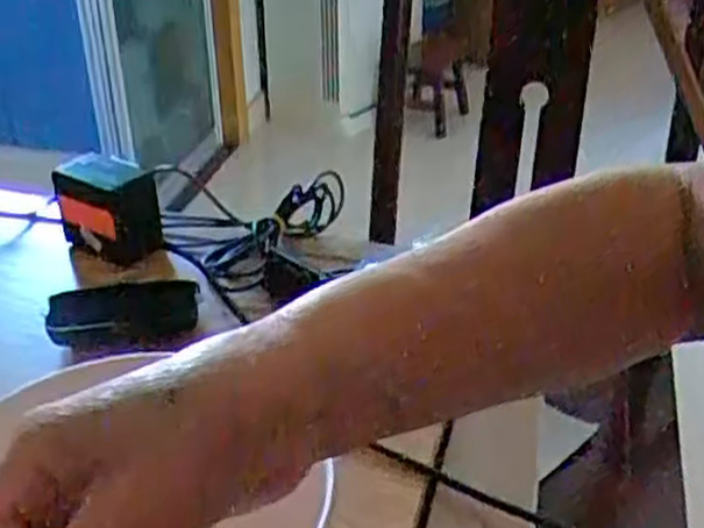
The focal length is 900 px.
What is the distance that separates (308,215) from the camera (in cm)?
81.5

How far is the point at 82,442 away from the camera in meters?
0.271

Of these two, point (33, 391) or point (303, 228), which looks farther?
point (303, 228)

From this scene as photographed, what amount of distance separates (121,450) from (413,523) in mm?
268

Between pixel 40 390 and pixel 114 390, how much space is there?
130mm

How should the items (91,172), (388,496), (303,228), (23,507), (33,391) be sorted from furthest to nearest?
(303,228), (91,172), (388,496), (33,391), (23,507)

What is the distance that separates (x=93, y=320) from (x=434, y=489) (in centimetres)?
27.8

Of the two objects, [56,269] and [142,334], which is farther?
[56,269]

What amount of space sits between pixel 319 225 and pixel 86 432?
570 millimetres

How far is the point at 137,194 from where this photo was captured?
2.445 feet

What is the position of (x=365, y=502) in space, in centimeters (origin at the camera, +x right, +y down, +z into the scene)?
(0.8, 13.2, 49.7)

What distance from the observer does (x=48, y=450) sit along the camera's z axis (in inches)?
10.65

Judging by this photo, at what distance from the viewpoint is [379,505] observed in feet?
1.636

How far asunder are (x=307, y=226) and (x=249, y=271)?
11.8cm

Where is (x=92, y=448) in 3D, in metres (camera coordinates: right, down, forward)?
(-0.079, 0.056, 0.271)

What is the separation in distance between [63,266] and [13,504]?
1.734 ft

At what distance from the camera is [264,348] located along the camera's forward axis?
0.283 metres

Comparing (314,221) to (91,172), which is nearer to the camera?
(91,172)

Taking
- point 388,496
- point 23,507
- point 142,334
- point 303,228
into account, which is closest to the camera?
point 23,507

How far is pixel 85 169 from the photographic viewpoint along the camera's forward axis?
73.5 centimetres

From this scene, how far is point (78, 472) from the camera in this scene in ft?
0.890

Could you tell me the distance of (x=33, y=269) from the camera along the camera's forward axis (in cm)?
75.2

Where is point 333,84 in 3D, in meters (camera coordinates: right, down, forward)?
(-0.048, -0.461, 2.305)
